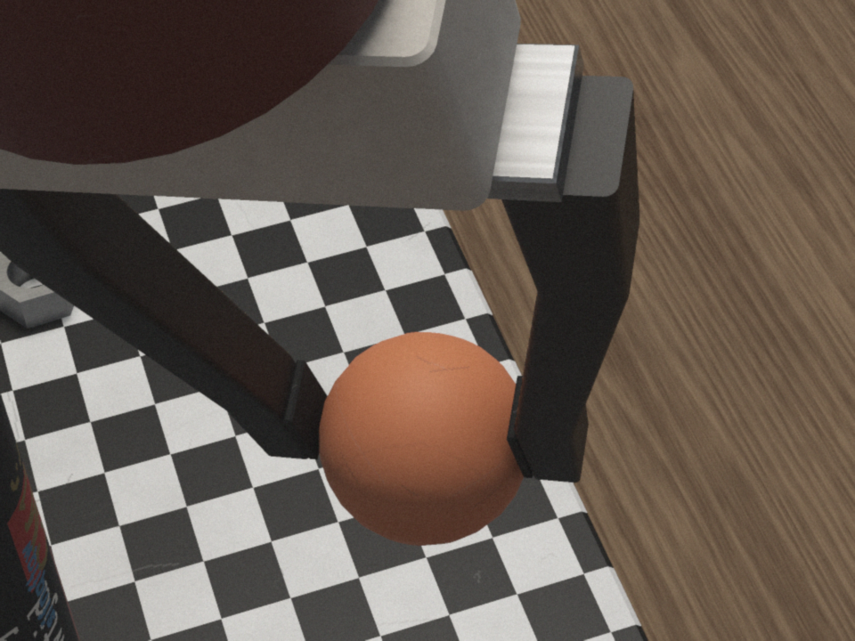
Prompt: What depth does the camera see the ball at (420,439) at?
1. 9 in
2. 32 in
3. 14 in
4. 21 in
Response: 3. 14 in

Prompt: In this picture, how far from the camera is the spot at (481,457)?
1. 14 in
2. 8 in
3. 24 in
Response: 1. 14 in

Prompt: What's the distance from my viewpoint to the spot at (28,585)?
1. 9 in
2. 41 in
3. 4 in
4. 19 in
Response: 4. 19 in

Prompt: how far away is the ball at (420,439) from the spot at (28,585)
1. 7 in
2. 12 in
Response: 1. 7 in

Prompt: Would you say the spot at (52,63) or the spot at (725,78) is farther from the camera?
1. the spot at (725,78)
2. the spot at (52,63)
Response: 1. the spot at (725,78)

Prompt: Pick the farther one: the spot at (401,531) or the spot at (4,41).
1. the spot at (4,41)
2. the spot at (401,531)
Response: 2. the spot at (401,531)

